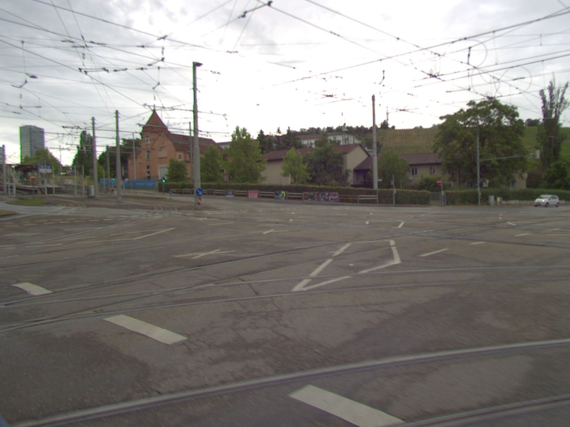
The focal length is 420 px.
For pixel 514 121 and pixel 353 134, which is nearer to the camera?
pixel 514 121

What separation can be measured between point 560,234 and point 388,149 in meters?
43.5

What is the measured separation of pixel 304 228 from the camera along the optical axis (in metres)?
10.2

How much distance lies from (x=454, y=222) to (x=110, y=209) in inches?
451

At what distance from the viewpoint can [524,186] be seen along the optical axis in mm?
57928

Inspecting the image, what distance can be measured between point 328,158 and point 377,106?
71.4 feet

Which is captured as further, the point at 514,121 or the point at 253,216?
the point at 514,121

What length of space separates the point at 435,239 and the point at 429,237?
328 mm

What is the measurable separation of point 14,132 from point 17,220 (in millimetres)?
63837

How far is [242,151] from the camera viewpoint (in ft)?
208

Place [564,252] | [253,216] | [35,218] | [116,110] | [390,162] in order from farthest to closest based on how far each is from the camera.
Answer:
[390,162] > [116,110] > [253,216] > [35,218] > [564,252]

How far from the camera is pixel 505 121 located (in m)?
59.8

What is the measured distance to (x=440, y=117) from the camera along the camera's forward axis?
59.0 m

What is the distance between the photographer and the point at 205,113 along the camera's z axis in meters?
31.4

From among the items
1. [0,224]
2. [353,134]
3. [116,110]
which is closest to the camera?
[0,224]

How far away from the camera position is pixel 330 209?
17238mm

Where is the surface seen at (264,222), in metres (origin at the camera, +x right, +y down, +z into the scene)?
(-0.53, 0.23, 11.00)

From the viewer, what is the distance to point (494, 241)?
8.31 m

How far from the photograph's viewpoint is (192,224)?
10.3 meters

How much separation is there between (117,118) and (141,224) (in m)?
37.7

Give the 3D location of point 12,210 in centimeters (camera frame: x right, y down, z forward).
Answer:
(-828, -10, 1353)

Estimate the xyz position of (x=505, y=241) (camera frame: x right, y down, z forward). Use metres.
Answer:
(4.53, 0.56, 8.33)

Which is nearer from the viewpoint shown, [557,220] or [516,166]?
[557,220]
